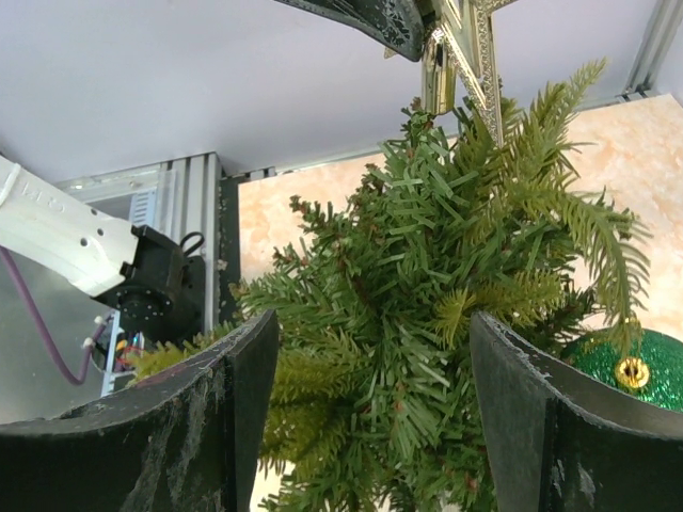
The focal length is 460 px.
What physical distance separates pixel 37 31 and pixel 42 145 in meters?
0.18

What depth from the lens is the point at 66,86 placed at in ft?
2.15

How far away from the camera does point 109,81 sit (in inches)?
25.78

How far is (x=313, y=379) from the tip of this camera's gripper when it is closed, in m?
0.06

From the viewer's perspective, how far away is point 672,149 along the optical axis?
62.2 centimetres

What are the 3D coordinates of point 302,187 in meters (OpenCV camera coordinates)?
(-0.056, -0.103, 0.698)

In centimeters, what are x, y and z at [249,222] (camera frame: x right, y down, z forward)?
(-13.0, -4.8, 67.5)

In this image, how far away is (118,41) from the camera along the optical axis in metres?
0.61

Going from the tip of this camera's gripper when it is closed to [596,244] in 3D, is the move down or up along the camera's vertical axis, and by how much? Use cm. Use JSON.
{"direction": "up", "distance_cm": 2.5}

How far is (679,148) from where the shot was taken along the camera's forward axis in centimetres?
62.2

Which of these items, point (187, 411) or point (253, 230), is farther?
point (253, 230)

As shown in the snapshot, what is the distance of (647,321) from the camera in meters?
0.49

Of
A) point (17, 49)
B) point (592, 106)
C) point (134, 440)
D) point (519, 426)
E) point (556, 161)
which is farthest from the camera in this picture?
point (592, 106)

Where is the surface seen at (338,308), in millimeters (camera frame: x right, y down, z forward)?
(-1, 27, 242)

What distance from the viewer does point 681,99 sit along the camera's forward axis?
67.5cm

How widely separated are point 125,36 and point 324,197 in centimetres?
32.3

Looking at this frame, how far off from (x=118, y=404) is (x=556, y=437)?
2.90 inches

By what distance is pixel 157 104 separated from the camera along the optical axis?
69.0 cm

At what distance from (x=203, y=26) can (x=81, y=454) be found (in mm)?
656

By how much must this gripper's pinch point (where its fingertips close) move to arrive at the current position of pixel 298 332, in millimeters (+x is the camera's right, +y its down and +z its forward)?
(-32, 18, 91)

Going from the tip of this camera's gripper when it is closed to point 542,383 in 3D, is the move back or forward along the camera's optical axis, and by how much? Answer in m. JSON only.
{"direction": "back", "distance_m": 0.064}

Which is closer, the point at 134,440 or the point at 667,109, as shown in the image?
the point at 134,440

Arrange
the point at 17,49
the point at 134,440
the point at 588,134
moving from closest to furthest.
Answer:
the point at 134,440 → the point at 17,49 → the point at 588,134

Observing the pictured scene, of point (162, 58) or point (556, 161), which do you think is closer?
point (556, 161)

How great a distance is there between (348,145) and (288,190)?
0.511 ft

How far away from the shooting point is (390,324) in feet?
0.66

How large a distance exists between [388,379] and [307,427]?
3.9 centimetres
